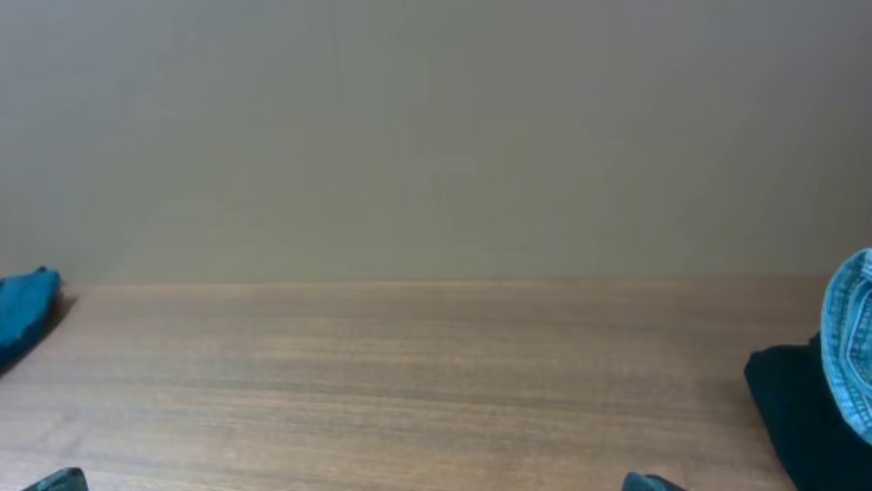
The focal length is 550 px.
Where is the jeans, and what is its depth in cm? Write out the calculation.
Pixel: (869, 291)
Edge pixels: (866, 250), (866, 441)
Span in pixels = 441 - 250 = 191 px
True span: about 9.8 cm
Distance from the camera = focal length * true span / span in pixels = 550 * 9.8 / 191 = 28.2 cm
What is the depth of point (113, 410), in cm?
47.8
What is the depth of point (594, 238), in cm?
56.9
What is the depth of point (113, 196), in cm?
70.3
